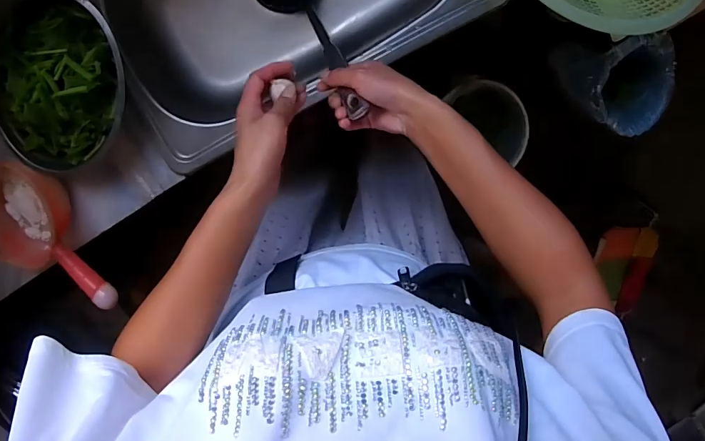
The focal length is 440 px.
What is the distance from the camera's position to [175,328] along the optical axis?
0.364 m

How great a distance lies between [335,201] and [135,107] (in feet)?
1.141

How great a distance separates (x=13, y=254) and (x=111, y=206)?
19.6 centimetres

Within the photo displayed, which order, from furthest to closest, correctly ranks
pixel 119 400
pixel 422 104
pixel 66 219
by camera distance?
pixel 66 219, pixel 422 104, pixel 119 400

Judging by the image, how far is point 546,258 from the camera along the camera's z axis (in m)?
0.356

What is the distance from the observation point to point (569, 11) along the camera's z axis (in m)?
0.426

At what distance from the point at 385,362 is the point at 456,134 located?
0.739ft

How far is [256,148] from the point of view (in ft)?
1.289

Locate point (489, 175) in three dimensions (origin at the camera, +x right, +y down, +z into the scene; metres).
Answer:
(0.124, -0.038, 0.382)

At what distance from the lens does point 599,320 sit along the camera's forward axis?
30.8 cm

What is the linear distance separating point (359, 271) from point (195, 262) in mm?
163

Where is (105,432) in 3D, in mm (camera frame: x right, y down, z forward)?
(-151, 140, 225)

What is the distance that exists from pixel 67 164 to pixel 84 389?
1.231 feet

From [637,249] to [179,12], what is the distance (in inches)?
53.55

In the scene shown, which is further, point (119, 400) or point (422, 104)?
point (422, 104)

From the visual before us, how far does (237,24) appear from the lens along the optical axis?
65.1cm

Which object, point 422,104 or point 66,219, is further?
point 66,219

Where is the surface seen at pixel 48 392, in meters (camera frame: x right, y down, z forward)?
(-0.210, 0.130, 0.241)

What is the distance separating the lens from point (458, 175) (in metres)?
0.402

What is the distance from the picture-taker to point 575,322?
1.038 ft

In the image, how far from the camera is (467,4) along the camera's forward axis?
1.663 feet

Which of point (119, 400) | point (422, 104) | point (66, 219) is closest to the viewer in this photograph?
point (119, 400)
